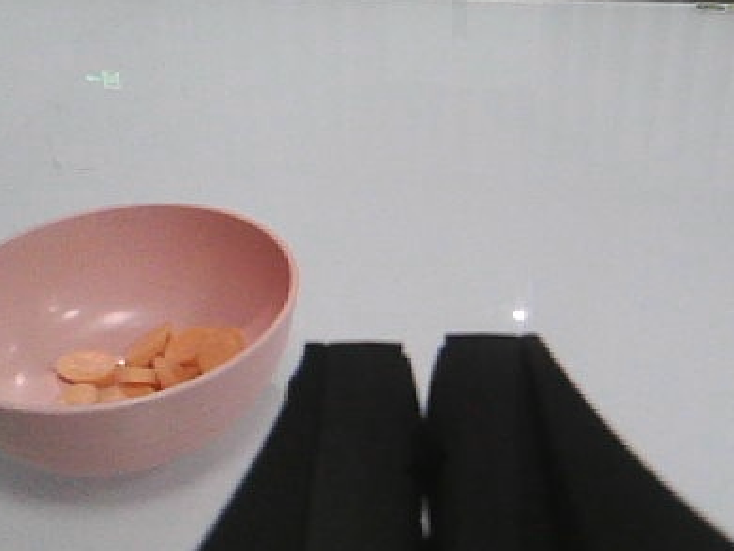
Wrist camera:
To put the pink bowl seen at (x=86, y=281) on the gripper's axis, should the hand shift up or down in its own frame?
Down.
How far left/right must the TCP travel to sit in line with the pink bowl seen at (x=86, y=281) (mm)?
Left: 141mm.
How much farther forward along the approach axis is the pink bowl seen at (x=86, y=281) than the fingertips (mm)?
Approximately 259mm.
